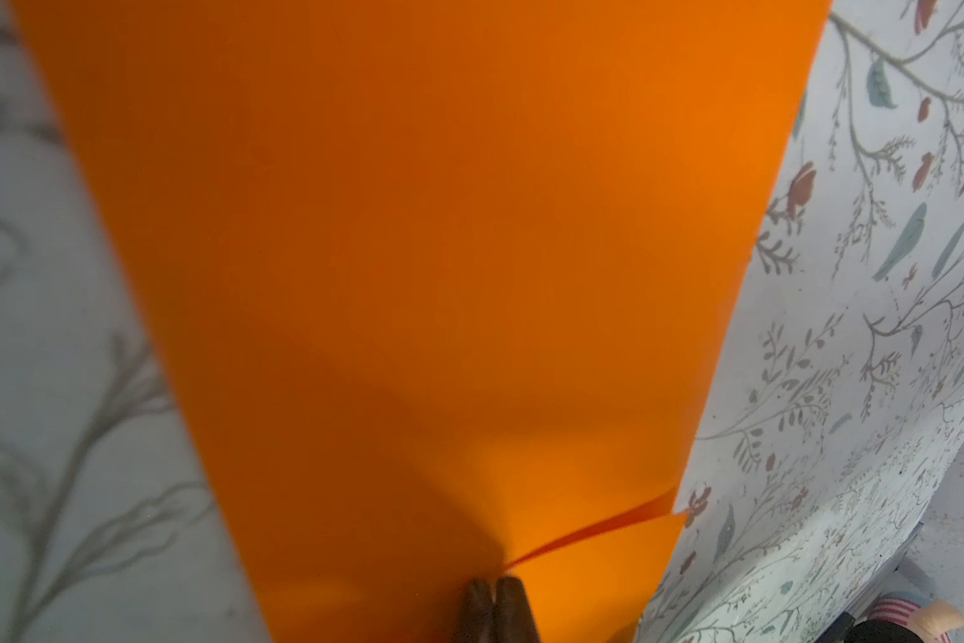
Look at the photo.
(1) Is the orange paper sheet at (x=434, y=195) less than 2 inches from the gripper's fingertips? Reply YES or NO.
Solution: NO.
